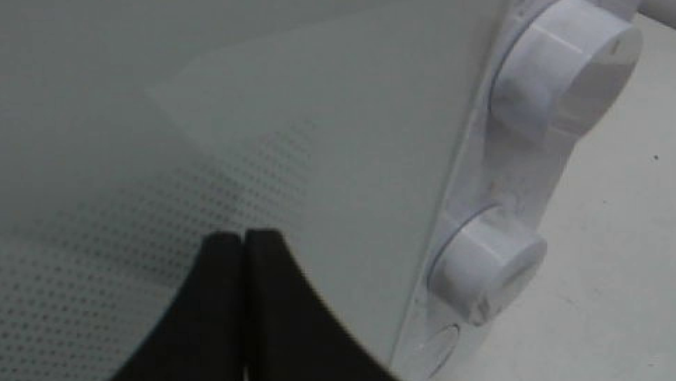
Question: Does the round button located at (x=491, y=257) measure wider than 2.1 cm across? (Y/N)
Answer: Y

Question: I want to know how far the round button located at (x=491, y=257) is from the white microwave oven located at (x=351, y=42). (Unit: cm) Digits only.
Answer: 11.6

